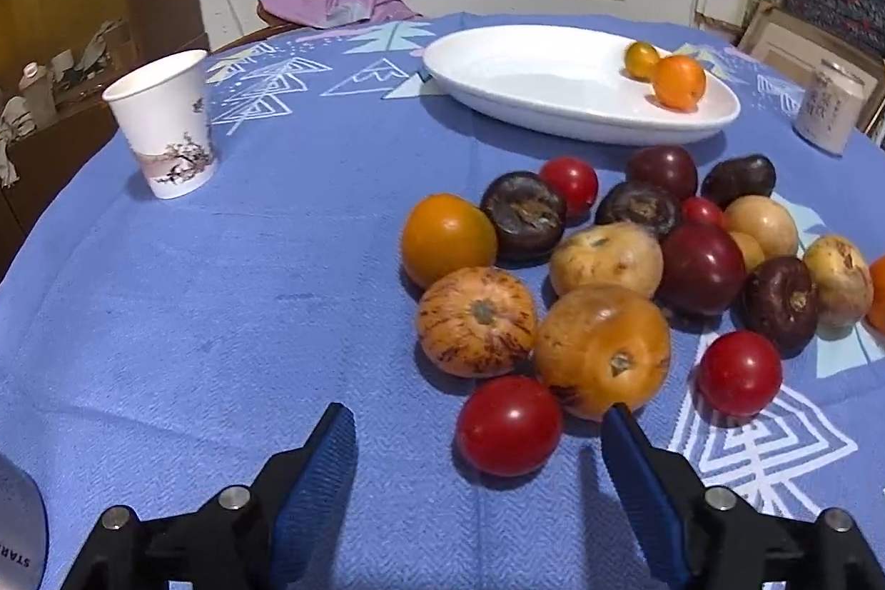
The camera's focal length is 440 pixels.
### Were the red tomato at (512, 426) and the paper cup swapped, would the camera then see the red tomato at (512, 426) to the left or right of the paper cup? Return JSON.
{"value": "left"}

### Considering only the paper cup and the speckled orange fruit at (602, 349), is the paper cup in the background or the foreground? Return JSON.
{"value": "the background"}

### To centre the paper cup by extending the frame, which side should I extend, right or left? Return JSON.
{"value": "left"}

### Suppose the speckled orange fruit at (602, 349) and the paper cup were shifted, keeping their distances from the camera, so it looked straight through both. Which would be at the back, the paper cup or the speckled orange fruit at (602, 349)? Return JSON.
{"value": "the paper cup"}

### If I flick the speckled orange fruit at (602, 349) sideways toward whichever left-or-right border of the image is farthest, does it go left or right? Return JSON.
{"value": "left"}

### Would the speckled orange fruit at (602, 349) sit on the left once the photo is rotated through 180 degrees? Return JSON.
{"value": "yes"}

